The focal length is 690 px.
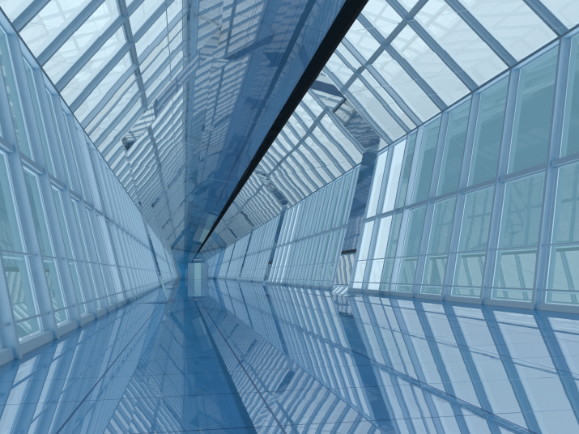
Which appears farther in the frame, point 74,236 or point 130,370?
point 74,236

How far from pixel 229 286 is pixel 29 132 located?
3011 cm

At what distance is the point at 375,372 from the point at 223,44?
595 centimetres

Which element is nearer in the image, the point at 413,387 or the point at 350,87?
the point at 413,387

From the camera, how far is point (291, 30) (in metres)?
8.74

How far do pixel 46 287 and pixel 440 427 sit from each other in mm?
6278

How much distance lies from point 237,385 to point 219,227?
43.8 meters

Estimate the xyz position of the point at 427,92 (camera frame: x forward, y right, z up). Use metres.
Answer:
(14.66, 2.97, 2.61)

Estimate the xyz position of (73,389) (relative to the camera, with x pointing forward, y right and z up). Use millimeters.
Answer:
(4733, -1366, -1043)

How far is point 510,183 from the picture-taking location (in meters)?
35.2

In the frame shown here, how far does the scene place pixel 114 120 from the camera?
16.6 meters

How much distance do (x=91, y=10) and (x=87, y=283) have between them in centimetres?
525

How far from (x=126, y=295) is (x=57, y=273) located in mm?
15385

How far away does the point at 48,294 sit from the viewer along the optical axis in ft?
28.1

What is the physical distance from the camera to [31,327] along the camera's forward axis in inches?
770

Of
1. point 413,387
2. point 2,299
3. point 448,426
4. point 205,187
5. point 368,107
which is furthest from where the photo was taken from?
point 205,187

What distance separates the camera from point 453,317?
1026 centimetres

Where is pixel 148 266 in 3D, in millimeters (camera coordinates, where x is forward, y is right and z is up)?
(19098, -3737, -1248)

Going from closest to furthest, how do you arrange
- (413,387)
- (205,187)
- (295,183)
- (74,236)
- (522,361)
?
(413,387) → (522,361) → (74,236) → (205,187) → (295,183)

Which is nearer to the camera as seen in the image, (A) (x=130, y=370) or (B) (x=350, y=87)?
(A) (x=130, y=370)

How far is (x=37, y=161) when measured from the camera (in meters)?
10.6

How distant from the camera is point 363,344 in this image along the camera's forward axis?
7023 millimetres

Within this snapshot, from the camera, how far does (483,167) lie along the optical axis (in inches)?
1409
